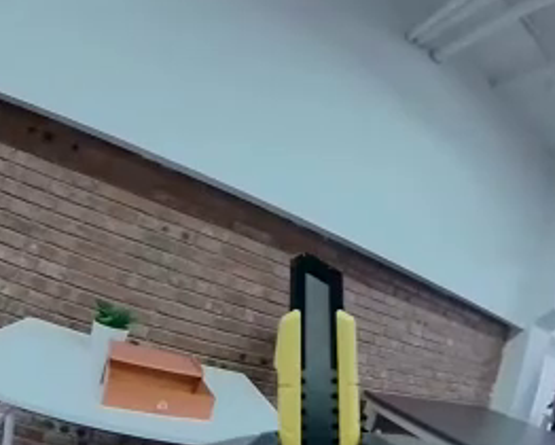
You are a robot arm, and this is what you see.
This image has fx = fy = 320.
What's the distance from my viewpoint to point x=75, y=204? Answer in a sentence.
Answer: Along the camera's viewing axis, point x=75, y=204 is 117.8 cm out.
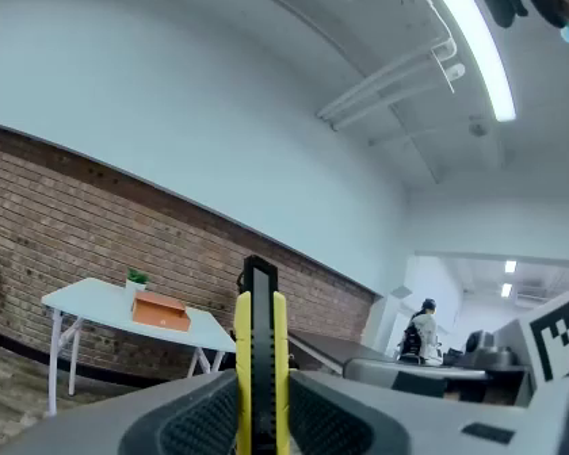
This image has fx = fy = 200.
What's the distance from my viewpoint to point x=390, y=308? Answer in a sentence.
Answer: Along the camera's viewing axis, point x=390, y=308 is 251.9 cm out.
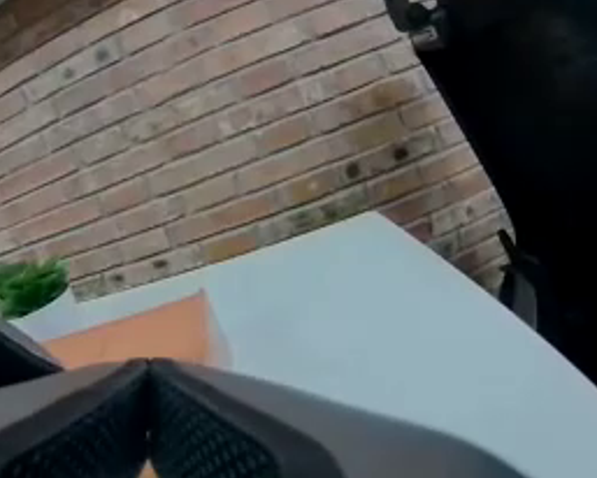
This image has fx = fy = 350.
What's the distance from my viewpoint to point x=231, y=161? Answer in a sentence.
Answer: Along the camera's viewing axis, point x=231, y=161 is 69.7 cm out.
